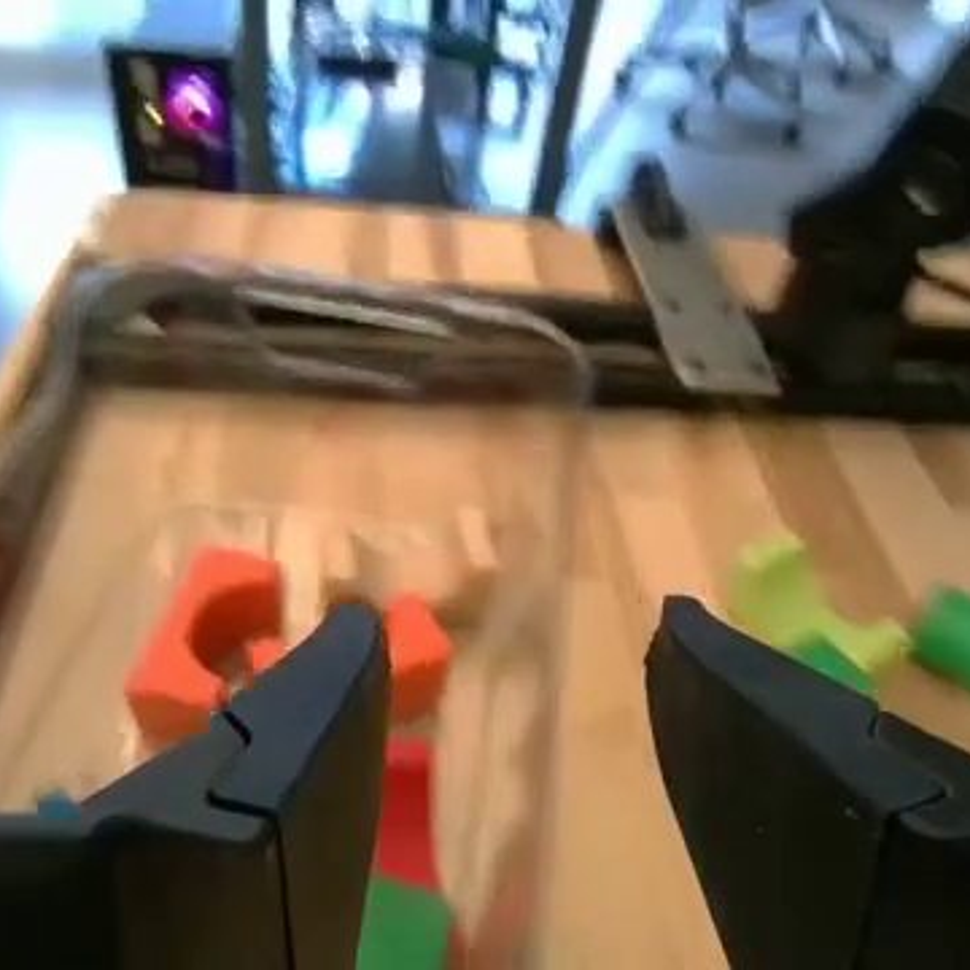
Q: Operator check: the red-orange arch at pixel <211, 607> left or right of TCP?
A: Pretty sure it's left.
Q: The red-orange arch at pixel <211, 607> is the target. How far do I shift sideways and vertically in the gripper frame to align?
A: Go 8.3 centimetres left and 7.5 centimetres down.
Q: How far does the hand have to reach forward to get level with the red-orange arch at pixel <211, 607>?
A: Estimated 15.5 centimetres.
